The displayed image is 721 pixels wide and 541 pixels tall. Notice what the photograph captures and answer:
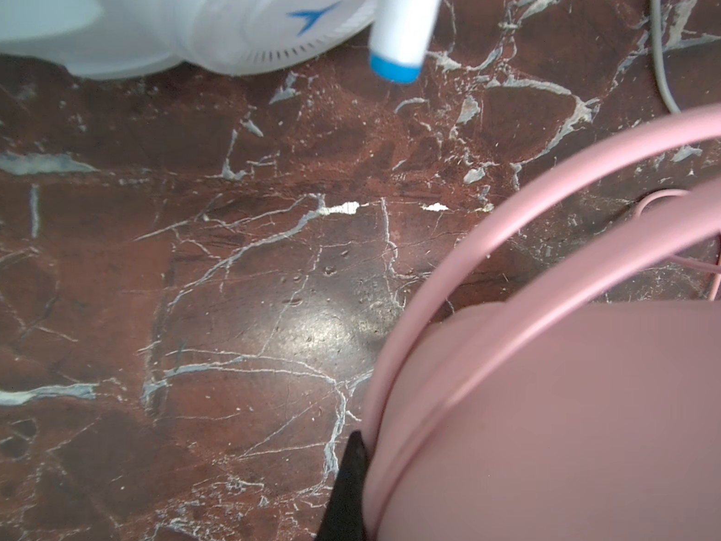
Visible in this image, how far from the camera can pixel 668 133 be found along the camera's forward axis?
0.055 metres

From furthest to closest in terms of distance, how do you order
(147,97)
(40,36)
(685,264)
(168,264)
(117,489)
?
(685,264)
(117,489)
(168,264)
(147,97)
(40,36)

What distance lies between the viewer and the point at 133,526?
0.196m

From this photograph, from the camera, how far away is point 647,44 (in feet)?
0.559

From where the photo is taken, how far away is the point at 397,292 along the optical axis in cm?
18.5

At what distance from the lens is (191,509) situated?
201mm

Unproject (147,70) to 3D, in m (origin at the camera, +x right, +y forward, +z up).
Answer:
(-0.077, 0.115, 0.068)

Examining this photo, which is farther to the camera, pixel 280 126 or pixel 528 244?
pixel 528 244

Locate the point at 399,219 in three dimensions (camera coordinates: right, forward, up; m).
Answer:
(0.022, 0.172, 0.027)

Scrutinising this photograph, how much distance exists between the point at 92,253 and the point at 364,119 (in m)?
0.139

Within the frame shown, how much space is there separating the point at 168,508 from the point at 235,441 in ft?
0.192

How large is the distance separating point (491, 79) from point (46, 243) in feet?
0.733

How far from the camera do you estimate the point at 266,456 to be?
20.1cm

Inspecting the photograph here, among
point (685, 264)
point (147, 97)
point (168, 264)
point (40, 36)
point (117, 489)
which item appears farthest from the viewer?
point (685, 264)

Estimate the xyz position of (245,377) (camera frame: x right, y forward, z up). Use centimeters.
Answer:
(-6.6, 18.1, -5.7)

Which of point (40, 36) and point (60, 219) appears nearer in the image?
point (40, 36)

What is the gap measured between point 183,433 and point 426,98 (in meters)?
0.219

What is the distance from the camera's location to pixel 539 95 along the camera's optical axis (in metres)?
0.167

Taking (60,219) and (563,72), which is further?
(563,72)

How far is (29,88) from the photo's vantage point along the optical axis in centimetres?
12.6

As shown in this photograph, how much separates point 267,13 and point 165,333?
146 mm

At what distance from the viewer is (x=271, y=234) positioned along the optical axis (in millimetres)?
160

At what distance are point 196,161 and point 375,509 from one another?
0.145 metres
